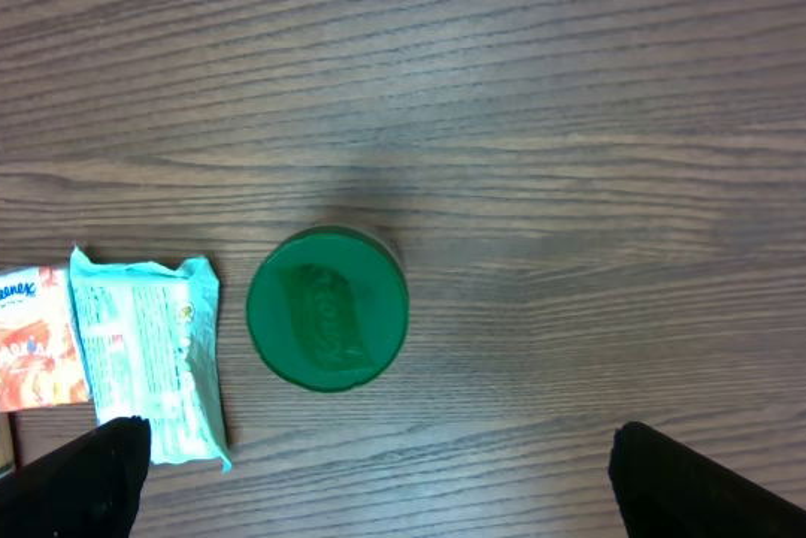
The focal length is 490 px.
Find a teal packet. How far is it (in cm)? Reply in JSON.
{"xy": [145, 305], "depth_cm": 25.0}
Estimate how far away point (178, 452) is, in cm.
27.3
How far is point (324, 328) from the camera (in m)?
0.193
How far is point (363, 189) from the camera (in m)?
0.267
